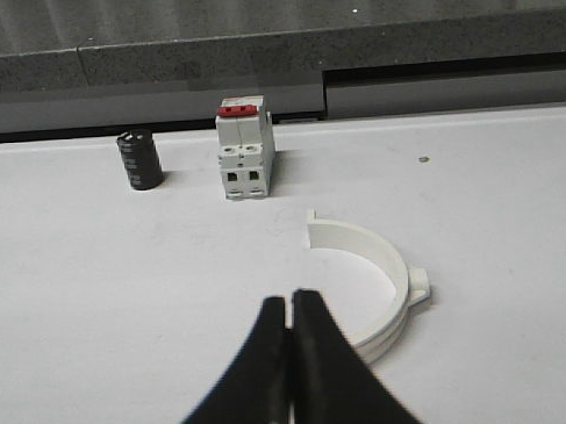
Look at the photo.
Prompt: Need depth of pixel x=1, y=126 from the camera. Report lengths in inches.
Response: 24.1 inches.

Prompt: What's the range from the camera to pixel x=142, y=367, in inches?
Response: 13.2 inches.

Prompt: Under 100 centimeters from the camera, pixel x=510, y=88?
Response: Yes.

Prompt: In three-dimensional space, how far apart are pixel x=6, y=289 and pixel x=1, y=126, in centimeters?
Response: 27.7 centimeters.

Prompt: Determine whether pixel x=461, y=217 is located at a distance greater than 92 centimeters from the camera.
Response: No.

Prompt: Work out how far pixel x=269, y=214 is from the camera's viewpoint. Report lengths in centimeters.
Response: 44.6 centimeters.

